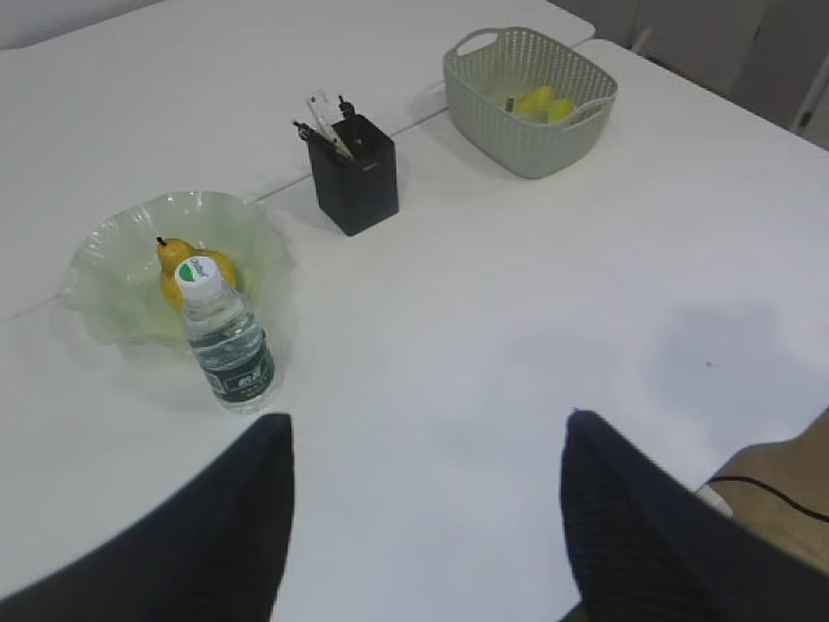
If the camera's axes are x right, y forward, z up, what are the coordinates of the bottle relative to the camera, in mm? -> -152, 512, -37
